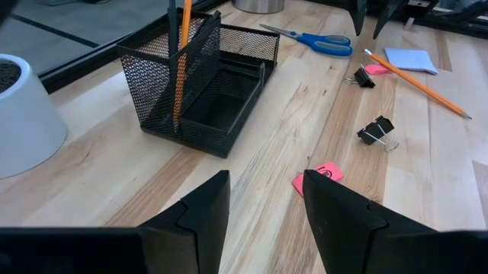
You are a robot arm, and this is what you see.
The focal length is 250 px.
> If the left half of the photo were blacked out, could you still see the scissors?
yes
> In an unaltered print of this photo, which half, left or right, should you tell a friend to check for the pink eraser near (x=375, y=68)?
right
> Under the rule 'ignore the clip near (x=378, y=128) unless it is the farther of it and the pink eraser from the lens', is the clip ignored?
yes
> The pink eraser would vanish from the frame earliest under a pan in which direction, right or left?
left
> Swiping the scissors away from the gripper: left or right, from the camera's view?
right
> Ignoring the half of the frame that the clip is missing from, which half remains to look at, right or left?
right
